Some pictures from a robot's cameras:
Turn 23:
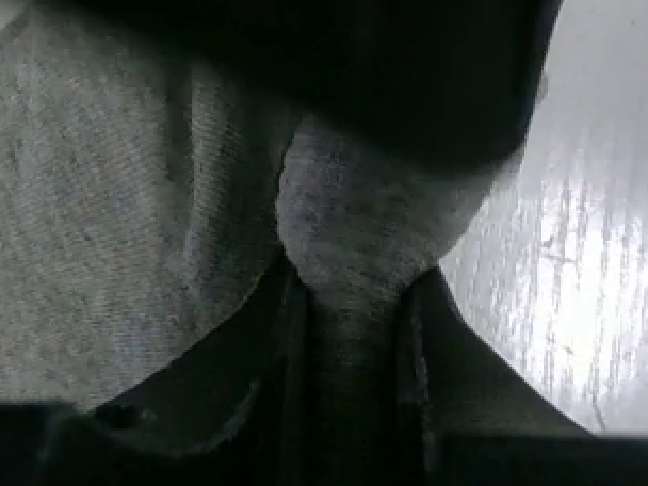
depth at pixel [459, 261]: 16.0 centimetres
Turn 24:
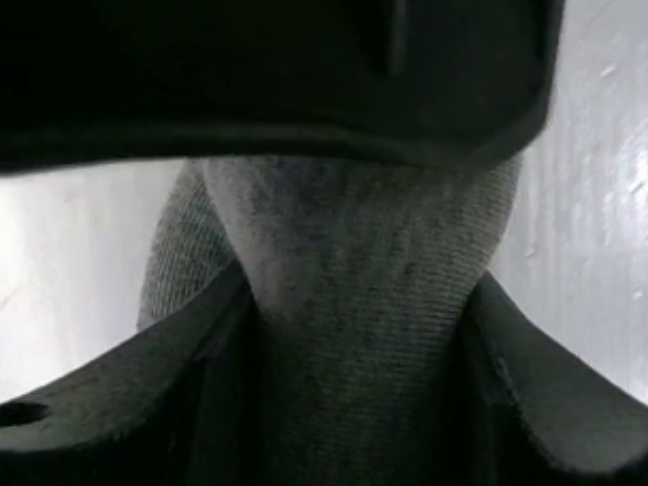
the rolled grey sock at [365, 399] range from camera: 11.3 centimetres
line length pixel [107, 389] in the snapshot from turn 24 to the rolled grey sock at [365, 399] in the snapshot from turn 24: 3.8 centimetres
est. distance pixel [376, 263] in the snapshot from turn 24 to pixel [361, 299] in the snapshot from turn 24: 0.5 centimetres
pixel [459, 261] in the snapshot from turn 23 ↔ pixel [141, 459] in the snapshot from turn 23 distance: 12.1 centimetres
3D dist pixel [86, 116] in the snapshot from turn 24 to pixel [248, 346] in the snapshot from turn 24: 5.9 centimetres
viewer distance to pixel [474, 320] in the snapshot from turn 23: 16.1 centimetres
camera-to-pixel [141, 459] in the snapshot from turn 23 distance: 4.4 centimetres
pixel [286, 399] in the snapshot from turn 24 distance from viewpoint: 11.7 centimetres
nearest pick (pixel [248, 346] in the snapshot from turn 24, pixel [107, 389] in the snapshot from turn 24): Pixel [107, 389] in the snapshot from turn 24
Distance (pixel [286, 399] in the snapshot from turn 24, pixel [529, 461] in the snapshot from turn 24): 5.5 centimetres
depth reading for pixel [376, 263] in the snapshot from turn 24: 11.1 centimetres
